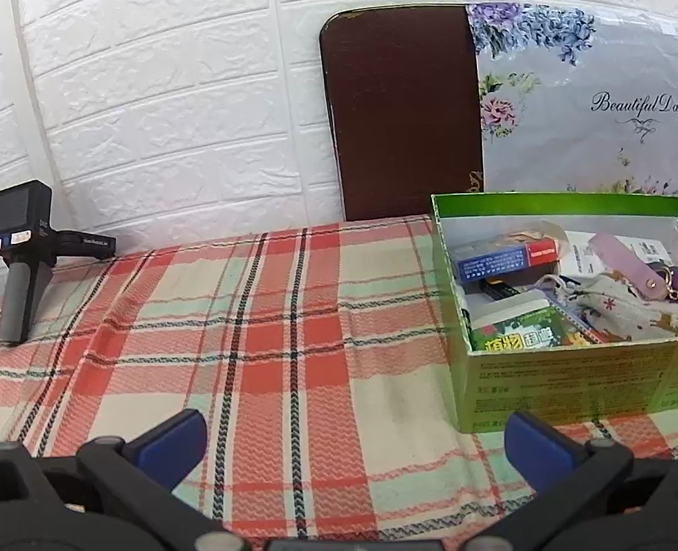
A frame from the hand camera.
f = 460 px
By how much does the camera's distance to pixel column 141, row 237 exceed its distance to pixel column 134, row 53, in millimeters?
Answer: 115 mm
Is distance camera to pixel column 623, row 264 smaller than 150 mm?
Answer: No
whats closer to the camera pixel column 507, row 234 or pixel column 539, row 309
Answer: Pixel column 539, row 309
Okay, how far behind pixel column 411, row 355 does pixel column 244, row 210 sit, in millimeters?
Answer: 232 mm
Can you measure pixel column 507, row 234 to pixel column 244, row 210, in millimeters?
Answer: 318 mm
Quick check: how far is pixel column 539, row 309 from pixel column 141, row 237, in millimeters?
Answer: 492 mm
